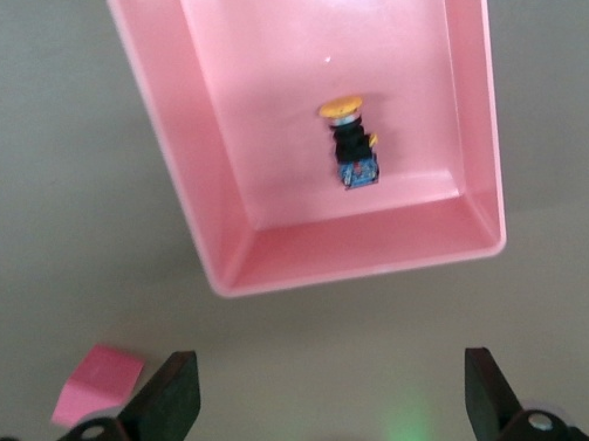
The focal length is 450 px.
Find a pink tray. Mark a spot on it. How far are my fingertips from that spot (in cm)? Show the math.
Where the fingertips would meet: at (332, 356), depth ≈ 16.4 cm
Pink tray: at (261, 14), depth ≈ 39.2 cm
Ahead = object depth - fingertip depth = 39.2 - 16.4 = 22.8 cm
Right of the fingertips ≈ -7.7 cm
Down from the fingertips ≈ -21.3 cm
Straight-line distance = √(ahead² + right² + down²) = √(22.8² + (-7.7)² + (-21.3)²) = 32.1 cm
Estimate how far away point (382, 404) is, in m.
0.554
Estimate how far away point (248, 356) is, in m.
0.527
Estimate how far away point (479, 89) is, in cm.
33.3
